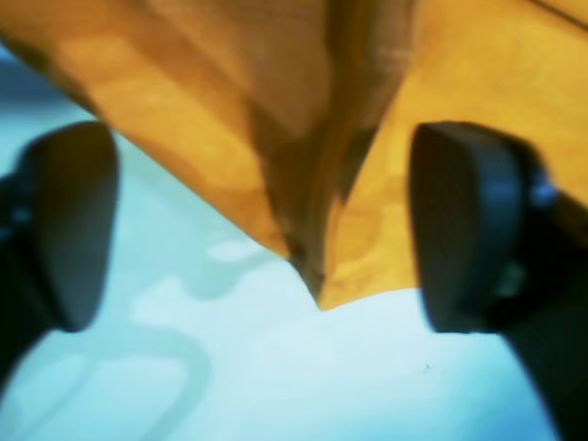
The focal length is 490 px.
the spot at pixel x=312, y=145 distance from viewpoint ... 126 mm
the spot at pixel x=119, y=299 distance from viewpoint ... 171 mm
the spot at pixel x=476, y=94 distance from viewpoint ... 131 mm
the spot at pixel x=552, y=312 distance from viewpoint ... 77 mm
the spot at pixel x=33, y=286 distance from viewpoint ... 78 mm
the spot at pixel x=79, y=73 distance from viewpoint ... 107 mm
